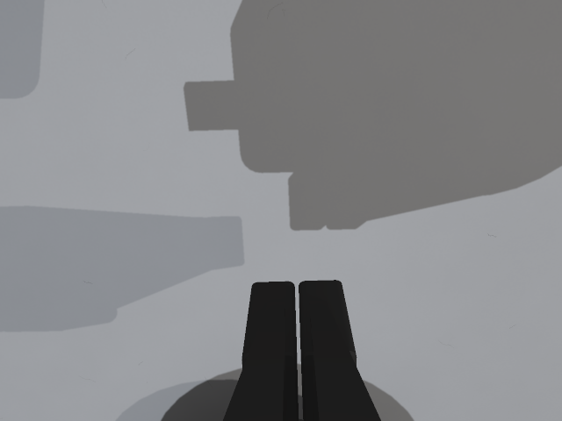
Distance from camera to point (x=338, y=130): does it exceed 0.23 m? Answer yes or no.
no

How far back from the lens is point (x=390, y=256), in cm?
17.1 cm

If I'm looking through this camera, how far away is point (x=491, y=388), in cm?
19.6 cm

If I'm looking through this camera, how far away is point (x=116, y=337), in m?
0.191 m

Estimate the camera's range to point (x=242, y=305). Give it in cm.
18.3 cm

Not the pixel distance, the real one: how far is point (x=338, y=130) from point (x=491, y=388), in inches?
5.2 in

